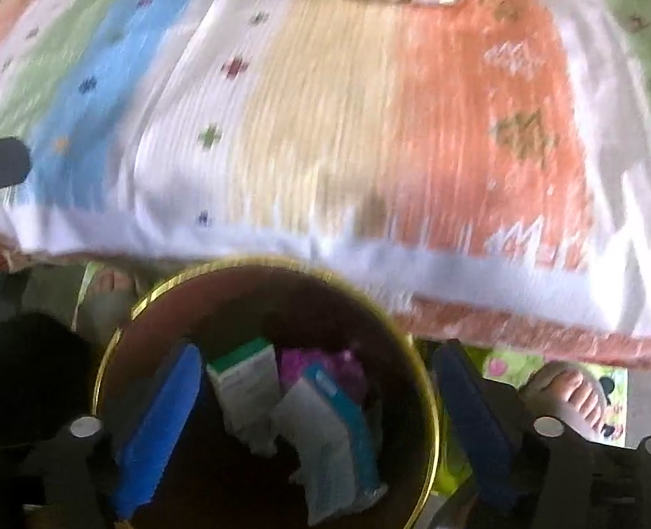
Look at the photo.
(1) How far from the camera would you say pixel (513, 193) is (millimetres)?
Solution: 215 mm
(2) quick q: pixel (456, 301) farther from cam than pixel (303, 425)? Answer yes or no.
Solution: no
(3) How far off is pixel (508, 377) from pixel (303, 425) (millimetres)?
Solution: 255 mm
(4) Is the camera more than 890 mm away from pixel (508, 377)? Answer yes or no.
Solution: no
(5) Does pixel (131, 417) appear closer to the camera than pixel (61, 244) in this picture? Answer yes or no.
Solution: yes
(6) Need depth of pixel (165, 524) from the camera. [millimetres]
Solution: 261 mm
